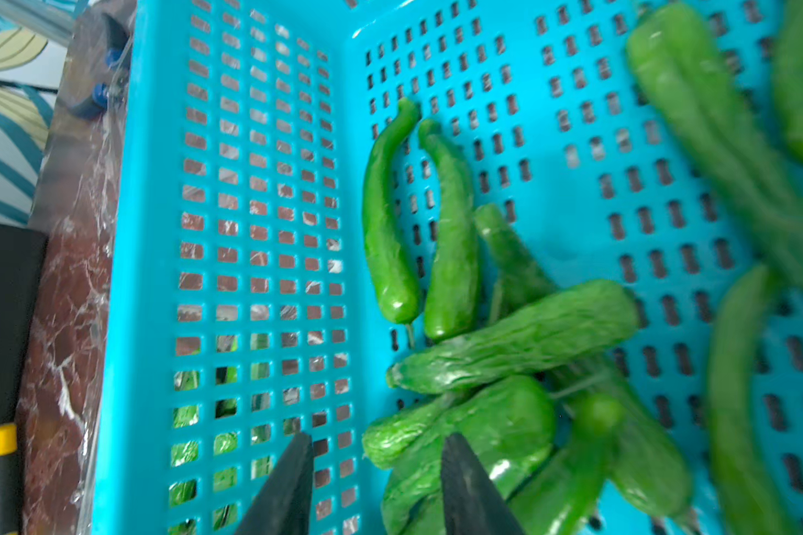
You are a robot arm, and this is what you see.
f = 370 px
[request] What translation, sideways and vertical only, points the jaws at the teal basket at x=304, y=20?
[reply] 4.3 cm left, 9.9 cm up
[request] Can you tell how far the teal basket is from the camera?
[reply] 21.6 cm
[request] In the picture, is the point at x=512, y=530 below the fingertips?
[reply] yes
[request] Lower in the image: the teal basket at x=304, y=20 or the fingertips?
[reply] the fingertips
